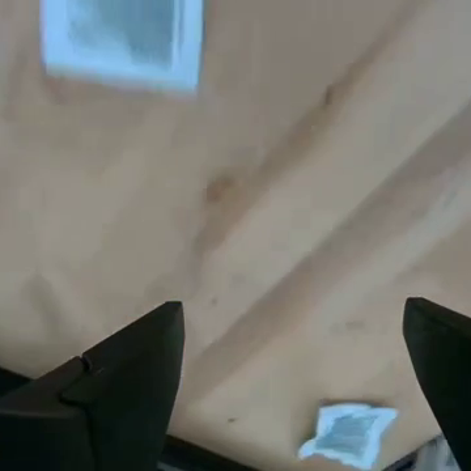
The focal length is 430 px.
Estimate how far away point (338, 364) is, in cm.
24.1
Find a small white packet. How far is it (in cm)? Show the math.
Position in the image: (115, 41)
Edges: (43, 45), (202, 45)
Span in pixels = 202 - 43 = 159 px
Real span: about 5.3 cm
Distance from the camera = focal length * real span / span in pixels = 430 * 5.3 / 159 = 14.3 cm
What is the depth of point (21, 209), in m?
0.175
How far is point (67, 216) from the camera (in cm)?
17.8
